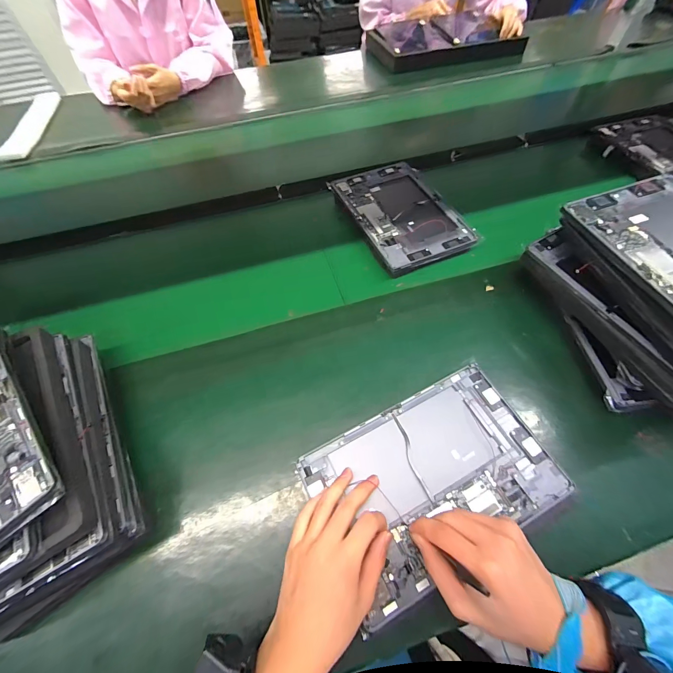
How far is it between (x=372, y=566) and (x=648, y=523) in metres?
0.302

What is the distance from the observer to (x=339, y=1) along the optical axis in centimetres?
203.8

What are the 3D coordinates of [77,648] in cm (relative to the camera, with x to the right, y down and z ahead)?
(-25.2, 30.3, 30.4)

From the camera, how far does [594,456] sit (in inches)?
14.49

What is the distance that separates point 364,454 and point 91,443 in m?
0.291

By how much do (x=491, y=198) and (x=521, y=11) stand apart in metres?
0.562

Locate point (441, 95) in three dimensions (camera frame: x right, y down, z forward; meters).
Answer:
(0.394, -0.907, 1.177)

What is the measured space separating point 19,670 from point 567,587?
19.90 inches

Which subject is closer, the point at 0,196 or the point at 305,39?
the point at 0,196

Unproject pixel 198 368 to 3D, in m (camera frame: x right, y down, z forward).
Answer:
(-0.187, 0.043, 0.423)

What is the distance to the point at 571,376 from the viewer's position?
41.5 centimetres

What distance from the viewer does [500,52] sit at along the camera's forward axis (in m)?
0.907

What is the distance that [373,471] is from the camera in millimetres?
352

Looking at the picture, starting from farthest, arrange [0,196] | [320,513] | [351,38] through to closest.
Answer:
[351,38]
[0,196]
[320,513]

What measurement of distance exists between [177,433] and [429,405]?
31.9 centimetres

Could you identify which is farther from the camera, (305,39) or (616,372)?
(305,39)

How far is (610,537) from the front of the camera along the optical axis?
33.1 cm

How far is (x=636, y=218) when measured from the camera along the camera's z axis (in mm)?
374

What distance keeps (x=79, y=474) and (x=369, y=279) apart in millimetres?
437

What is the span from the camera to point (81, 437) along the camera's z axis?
12.55 inches

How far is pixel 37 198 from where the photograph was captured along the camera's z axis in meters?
0.845

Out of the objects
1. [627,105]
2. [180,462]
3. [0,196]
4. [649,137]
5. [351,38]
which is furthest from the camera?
[351,38]
